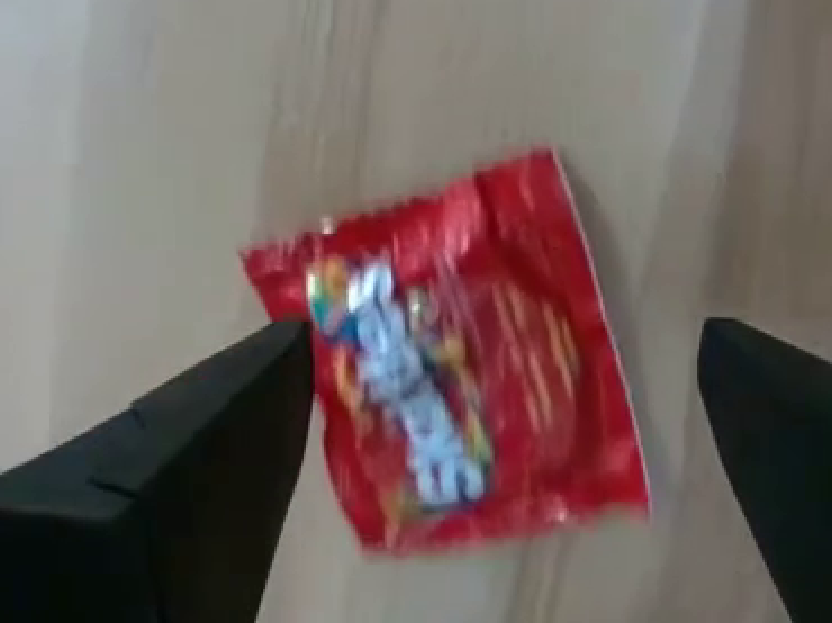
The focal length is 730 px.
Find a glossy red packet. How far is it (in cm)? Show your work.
Location: (457, 347)
Endpoints: (398, 204), (513, 538)
Size in pixels = √((513 − 398)² + (538 − 204)²) = 353 px
Real size ≈ 8.2 cm
Distance = focal length × real size / size in pixels = 730 × 8.2 / 353 = 17.0 cm
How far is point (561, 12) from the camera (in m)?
0.15
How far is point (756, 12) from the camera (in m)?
0.15
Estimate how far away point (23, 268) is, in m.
0.18
